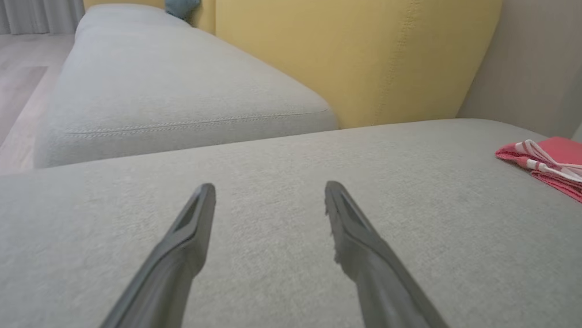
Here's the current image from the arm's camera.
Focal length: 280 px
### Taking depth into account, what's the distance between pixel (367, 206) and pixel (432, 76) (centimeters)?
48.4 cm

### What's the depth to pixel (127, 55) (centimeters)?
64.3 cm

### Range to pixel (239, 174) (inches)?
10.3 in

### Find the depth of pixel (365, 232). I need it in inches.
3.2 in

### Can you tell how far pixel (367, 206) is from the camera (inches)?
9.3 in

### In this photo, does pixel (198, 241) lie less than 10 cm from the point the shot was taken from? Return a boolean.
true

